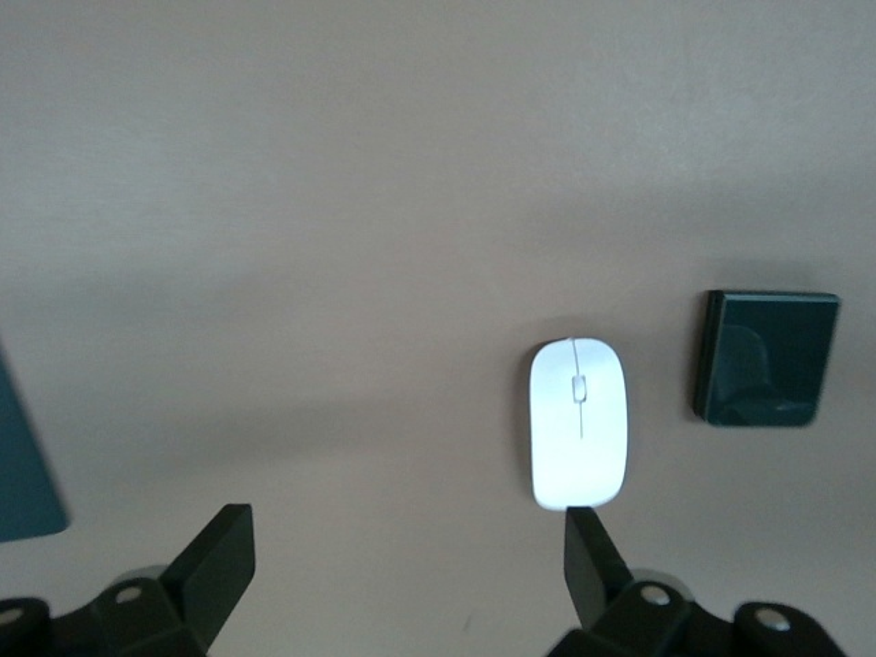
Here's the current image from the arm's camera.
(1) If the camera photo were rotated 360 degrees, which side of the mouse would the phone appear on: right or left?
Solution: right
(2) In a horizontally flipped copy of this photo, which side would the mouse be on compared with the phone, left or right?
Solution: right
